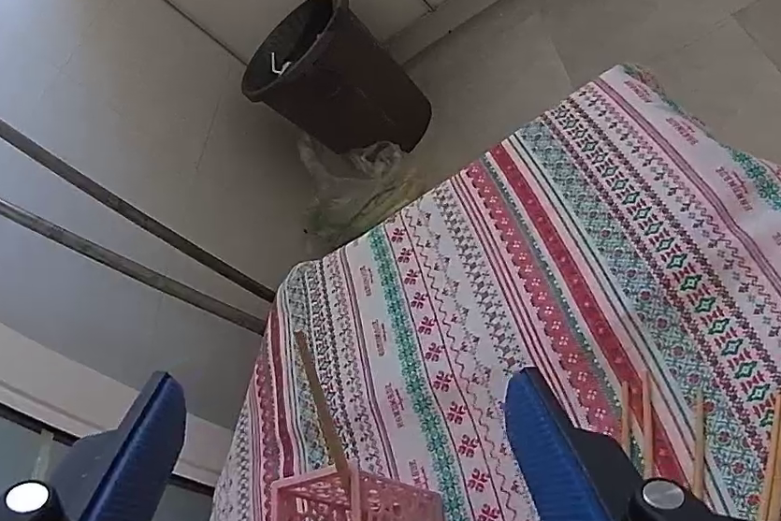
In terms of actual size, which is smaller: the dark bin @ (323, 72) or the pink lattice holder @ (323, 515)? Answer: The pink lattice holder.
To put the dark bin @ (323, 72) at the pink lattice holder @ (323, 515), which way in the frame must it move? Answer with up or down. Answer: Down.
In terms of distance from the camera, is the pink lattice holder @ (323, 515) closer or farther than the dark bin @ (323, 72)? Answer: Closer.
